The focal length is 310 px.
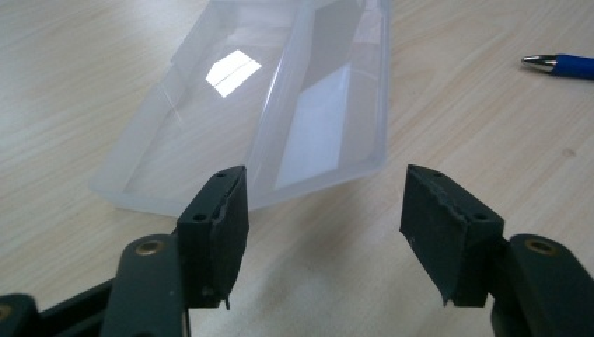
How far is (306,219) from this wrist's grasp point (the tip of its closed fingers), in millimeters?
37

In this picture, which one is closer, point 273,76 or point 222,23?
point 273,76

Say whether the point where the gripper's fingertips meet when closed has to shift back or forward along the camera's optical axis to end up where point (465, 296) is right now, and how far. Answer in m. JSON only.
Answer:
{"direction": "back", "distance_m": 0.044}

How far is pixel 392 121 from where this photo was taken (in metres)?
0.177

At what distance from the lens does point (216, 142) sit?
0.580ft

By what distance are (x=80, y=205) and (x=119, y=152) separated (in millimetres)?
36

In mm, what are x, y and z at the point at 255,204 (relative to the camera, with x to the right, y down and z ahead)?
(-21, 18, 151)

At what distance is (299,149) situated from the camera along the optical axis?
0.170m

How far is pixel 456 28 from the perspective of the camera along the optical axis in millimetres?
223

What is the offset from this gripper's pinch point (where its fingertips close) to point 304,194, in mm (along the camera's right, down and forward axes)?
(-6, 5, 37)

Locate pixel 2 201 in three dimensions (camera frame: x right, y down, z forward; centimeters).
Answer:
(-16.0, 1.8, 16.4)

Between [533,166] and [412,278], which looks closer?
[412,278]

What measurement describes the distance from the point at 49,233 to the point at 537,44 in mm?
317

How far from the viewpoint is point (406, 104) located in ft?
0.602

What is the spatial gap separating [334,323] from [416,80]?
152 mm

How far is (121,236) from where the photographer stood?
14.8 cm

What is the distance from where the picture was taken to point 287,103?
0.191m

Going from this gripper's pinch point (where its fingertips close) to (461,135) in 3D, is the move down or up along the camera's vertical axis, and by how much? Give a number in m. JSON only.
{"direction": "up", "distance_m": 0.026}

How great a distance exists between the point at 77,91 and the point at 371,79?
7.99 inches

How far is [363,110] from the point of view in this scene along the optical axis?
18.2cm

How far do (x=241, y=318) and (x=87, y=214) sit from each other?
9.9cm

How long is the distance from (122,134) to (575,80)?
0.918 ft

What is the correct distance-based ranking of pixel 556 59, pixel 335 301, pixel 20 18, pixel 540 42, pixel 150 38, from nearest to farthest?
1. pixel 335 301
2. pixel 556 59
3. pixel 540 42
4. pixel 150 38
5. pixel 20 18

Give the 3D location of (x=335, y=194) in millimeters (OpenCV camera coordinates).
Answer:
(19, 13, 153)

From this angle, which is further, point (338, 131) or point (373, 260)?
point (338, 131)

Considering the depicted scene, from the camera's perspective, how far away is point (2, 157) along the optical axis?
0.181 metres

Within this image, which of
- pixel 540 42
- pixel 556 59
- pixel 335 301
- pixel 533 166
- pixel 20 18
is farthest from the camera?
pixel 20 18
